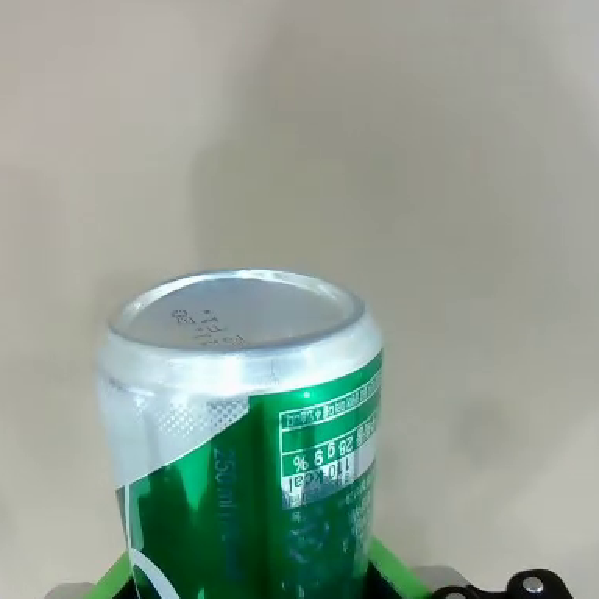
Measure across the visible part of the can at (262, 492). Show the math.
Physical size ≈ 4.4 cm
Edges: (117, 492), (372, 492)
Apparent size = 372 - 117 = 255 px
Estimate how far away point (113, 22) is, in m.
0.149
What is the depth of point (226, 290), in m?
0.102
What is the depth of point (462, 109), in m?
0.164
